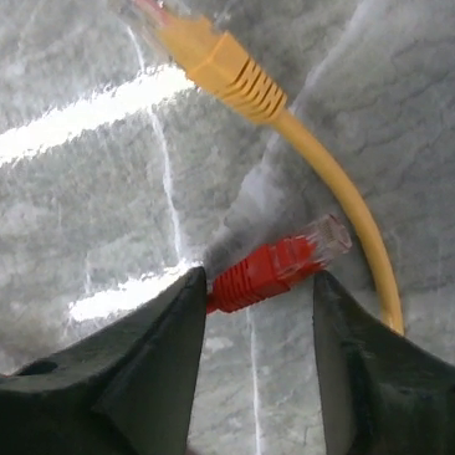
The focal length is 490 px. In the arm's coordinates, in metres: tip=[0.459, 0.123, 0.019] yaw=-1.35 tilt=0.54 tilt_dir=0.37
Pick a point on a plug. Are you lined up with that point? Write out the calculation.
Plug: at (285, 257)
Going straight down, the gripper lands at: (257, 281)
Error right in the picture ≈ 0.010 m
Error up in the picture ≈ 0.013 m
Picture right, in the arm's axes = (cos(yaw), sin(yaw)) = (cos(-1.35), sin(-1.35)) = (0.219, -0.976)
Picture up, in the arm's axes = (-sin(yaw), cos(yaw)) = (0.976, 0.219)
Move = error right × picture right + error up × picture up = 0.010 × (0.219, -0.976) + 0.013 × (0.976, 0.219) = (0.015, -0.007) m
New position = tip + move = (0.459, 0.123) + (0.015, -0.007) = (0.474, 0.116) m
Length of the move = √(0.015² + (-0.007)²) = 0.017 m
Lined up (within 0.02 m)? 0.017 < 0.02, so yes
